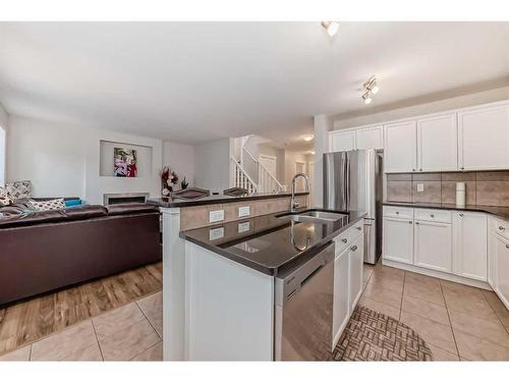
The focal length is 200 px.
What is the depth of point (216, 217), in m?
1.385
